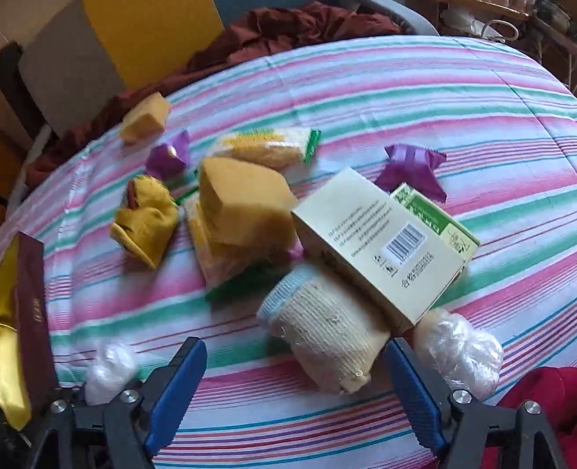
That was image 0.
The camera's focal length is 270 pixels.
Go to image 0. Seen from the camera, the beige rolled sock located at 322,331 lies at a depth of 5.4 inches.
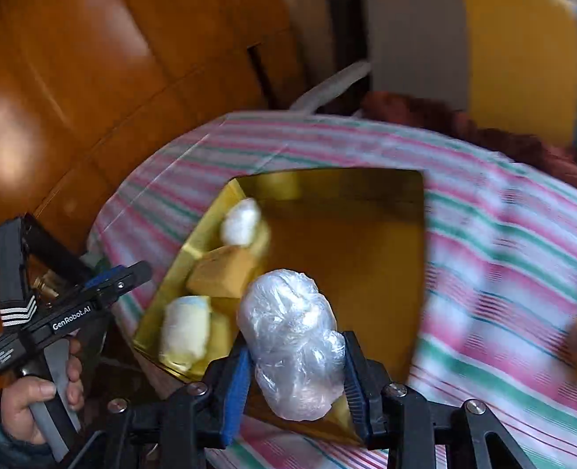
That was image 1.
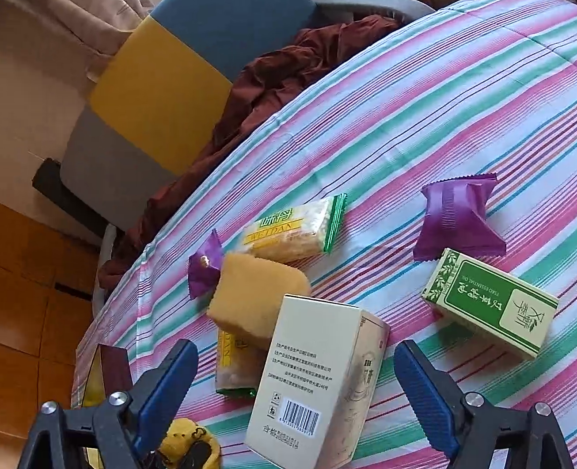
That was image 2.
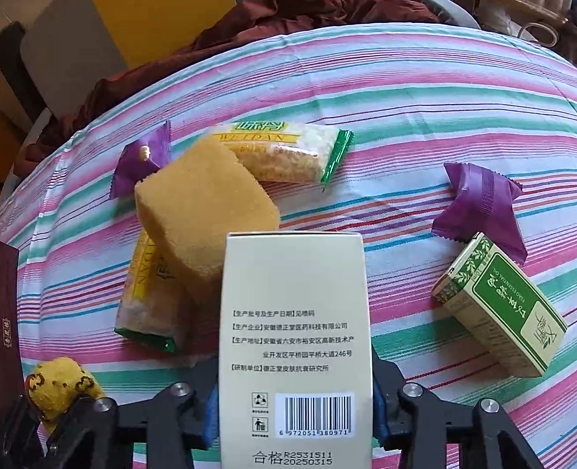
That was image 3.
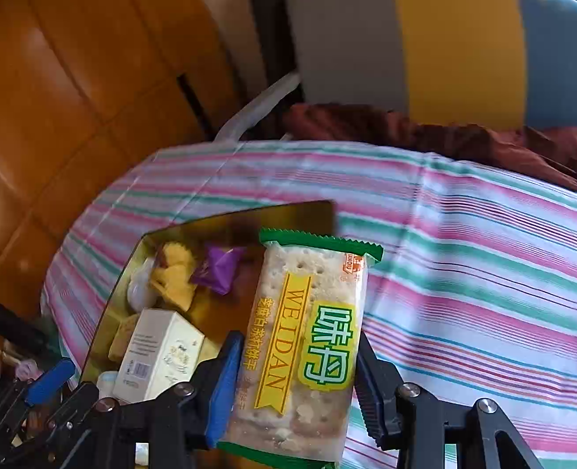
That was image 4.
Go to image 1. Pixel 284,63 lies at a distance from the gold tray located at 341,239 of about 47.0 inches.
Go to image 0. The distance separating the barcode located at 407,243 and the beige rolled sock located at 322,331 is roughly 2.7 inches.
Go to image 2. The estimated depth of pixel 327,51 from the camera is 18.2 inches.
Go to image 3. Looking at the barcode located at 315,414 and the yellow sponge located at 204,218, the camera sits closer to the barcode.
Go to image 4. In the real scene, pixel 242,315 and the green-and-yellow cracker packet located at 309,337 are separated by 7.3 inches, point to point.
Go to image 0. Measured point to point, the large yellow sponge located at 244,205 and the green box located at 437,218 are 5.0 inches apart.
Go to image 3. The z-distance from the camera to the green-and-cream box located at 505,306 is 3.4 inches.
